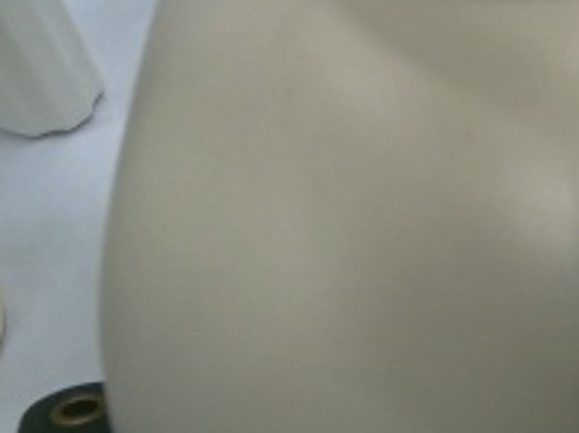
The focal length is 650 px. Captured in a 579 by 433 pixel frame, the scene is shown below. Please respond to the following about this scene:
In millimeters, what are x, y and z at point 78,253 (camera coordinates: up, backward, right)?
(-15, -261, -79)

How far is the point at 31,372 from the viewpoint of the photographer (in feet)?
0.77

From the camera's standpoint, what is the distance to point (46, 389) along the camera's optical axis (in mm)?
228

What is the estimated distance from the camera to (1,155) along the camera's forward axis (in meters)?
0.30

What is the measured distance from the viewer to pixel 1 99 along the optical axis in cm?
28.1

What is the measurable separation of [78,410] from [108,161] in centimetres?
22.4

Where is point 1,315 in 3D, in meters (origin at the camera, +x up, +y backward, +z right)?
(-0.036, -0.242, -0.100)

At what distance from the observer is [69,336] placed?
239 millimetres

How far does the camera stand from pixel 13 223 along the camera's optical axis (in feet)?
0.90

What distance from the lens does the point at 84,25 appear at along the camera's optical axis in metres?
0.35

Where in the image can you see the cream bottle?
(527,280)

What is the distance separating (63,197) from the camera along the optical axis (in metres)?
0.28
